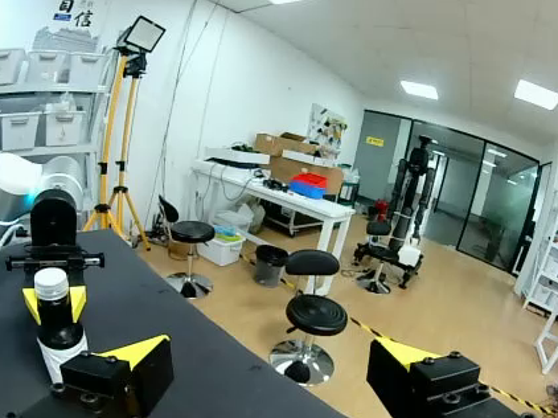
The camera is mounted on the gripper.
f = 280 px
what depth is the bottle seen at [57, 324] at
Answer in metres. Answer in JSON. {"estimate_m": 0.203}
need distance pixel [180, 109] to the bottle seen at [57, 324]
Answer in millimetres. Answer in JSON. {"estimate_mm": 2669}
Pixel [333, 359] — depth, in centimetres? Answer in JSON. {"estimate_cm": 149.8}
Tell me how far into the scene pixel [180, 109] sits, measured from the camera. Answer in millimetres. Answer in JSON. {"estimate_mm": 2514}
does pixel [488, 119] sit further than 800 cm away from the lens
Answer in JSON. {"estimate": false}
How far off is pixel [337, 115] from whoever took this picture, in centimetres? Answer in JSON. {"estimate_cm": 489.2}
